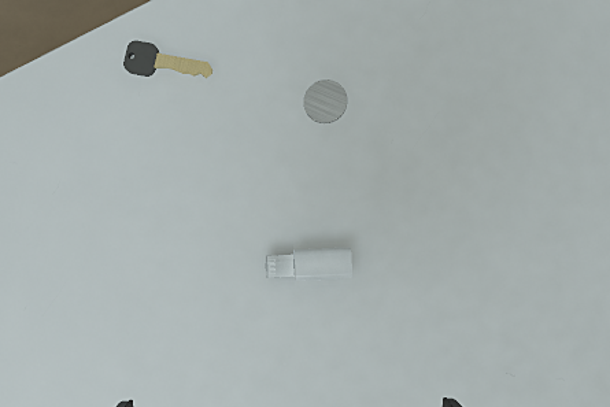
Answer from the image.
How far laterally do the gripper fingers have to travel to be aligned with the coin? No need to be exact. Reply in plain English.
For the fingers to line up with the coin, the hand should shift 22 millimeters right.
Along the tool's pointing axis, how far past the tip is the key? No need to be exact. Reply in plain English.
Moving straight along its axis, the tool tip reaches the level of the key after 164 millimeters.
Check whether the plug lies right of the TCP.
Yes
